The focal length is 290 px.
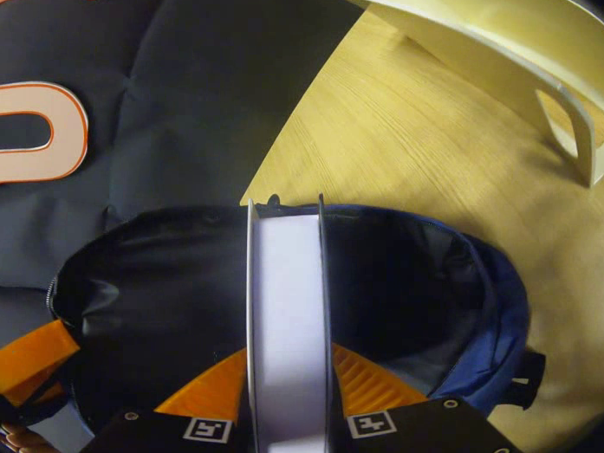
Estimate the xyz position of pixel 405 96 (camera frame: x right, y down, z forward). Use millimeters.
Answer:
(137, -187, 307)

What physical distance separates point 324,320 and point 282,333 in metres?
0.017

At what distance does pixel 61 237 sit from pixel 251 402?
2.258ft

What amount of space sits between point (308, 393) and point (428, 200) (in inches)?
9.93

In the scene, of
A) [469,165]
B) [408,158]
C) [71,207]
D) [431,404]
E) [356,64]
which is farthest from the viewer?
[71,207]

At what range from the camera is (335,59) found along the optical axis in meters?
0.418

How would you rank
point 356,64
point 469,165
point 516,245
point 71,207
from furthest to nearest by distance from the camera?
point 71,207 → point 356,64 → point 469,165 → point 516,245

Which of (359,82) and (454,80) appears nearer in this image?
(454,80)

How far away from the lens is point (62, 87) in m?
0.249

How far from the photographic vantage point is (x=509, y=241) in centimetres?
19.7

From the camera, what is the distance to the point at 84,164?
0.405m

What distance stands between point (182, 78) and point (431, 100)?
1.178ft

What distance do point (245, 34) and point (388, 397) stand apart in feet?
1.597

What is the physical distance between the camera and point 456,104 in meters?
0.246

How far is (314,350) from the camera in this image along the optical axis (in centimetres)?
9.7

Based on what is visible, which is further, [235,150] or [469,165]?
[235,150]

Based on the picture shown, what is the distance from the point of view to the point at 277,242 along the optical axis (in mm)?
113

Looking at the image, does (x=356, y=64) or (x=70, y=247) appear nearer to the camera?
(x=356, y=64)

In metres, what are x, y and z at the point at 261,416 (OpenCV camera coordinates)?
(-0.014, 0.085, 0.086)

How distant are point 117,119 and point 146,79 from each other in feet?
0.325

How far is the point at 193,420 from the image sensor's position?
0.208ft

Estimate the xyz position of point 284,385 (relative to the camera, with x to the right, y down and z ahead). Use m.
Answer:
(-0.005, 0.069, 0.091)

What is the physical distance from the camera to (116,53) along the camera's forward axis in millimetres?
256
